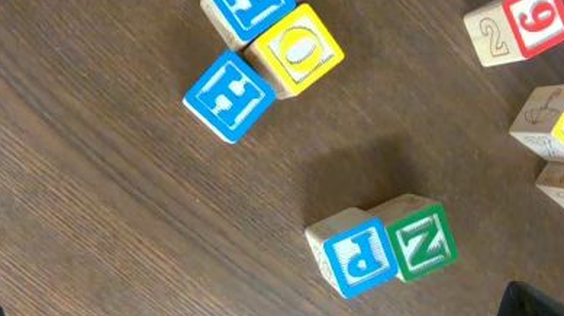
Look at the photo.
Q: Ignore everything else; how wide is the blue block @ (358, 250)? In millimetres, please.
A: Approx. 28 mm.
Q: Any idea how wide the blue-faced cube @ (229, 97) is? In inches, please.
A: Approx. 1.2 in.
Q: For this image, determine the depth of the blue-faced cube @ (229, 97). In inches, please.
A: Approx. 8.1 in.
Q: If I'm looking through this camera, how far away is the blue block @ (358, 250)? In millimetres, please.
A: Approx. 216 mm.
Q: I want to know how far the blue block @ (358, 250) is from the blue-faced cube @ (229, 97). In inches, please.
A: Approx. 3.6 in.
